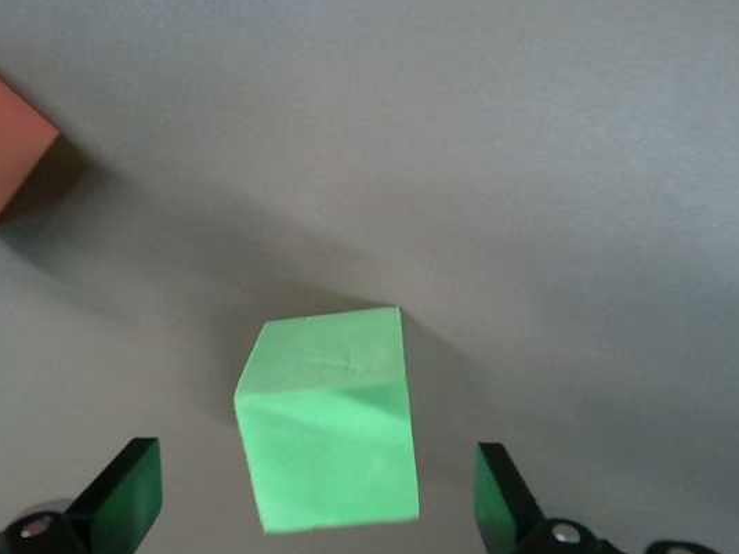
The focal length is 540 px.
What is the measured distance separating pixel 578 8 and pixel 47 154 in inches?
8.30

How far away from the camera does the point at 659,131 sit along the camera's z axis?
20.2 cm

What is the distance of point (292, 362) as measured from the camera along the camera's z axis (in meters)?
0.190

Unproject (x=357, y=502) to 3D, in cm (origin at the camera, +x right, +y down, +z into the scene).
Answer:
(-0.4, 7.7, 18.3)

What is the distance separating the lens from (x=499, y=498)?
128 millimetres

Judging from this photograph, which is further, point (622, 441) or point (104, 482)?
point (622, 441)

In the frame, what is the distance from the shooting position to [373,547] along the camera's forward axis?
27.6 cm

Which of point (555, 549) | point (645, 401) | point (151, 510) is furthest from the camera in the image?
point (645, 401)

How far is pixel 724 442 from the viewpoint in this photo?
247mm

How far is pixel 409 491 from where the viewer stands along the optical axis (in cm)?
18.2

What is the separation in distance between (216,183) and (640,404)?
0.680 feet

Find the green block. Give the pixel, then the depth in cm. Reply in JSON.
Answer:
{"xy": [330, 419], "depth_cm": 17.2}

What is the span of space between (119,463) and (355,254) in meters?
0.121

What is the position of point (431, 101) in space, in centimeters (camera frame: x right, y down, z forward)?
(2.3, -6.6, 20.0)

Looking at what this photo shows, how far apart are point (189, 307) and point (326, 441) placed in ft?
0.313

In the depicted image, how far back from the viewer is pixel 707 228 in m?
0.214

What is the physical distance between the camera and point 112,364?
0.800ft

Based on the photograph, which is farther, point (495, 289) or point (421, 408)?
point (421, 408)
